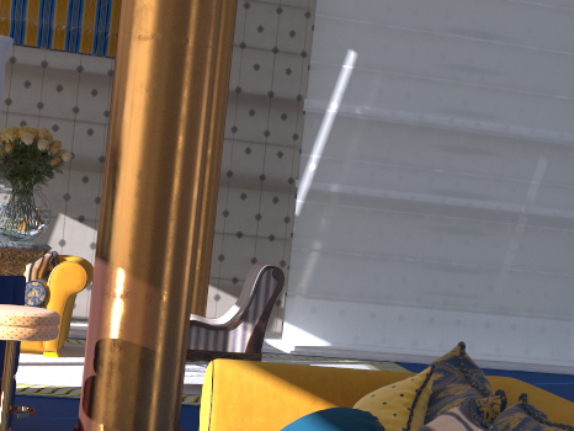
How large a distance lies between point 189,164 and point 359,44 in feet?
21.9

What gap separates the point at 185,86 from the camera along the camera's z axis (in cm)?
545

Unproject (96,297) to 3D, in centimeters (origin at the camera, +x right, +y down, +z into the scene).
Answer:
(-93, 40, 549)

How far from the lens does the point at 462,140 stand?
12018mm

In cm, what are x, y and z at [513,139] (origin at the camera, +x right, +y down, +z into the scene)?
(253, -85, 1211)

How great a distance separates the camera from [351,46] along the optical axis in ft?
38.9

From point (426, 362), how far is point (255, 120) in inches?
126

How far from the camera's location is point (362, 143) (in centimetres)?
1186

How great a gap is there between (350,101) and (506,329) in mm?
3087

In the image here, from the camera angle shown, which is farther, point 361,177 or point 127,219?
point 361,177

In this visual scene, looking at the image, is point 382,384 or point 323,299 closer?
point 382,384

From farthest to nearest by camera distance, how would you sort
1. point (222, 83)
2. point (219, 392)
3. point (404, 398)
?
point (222, 83) → point (219, 392) → point (404, 398)

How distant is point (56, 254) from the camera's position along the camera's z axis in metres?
10.1

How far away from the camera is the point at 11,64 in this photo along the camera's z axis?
1151 centimetres

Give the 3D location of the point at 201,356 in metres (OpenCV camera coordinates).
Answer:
(-0.63, 1.05, 8.19)

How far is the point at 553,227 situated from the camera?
1217 centimetres

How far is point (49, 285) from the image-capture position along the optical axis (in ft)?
30.9

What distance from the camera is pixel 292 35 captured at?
1192 centimetres

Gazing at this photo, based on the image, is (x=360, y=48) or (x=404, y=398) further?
(x=360, y=48)

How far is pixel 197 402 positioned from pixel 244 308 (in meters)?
0.90

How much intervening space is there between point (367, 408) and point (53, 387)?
539 centimetres

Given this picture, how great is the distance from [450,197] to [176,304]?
274 inches

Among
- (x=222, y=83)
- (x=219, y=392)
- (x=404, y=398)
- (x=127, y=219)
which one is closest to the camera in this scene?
(x=404, y=398)
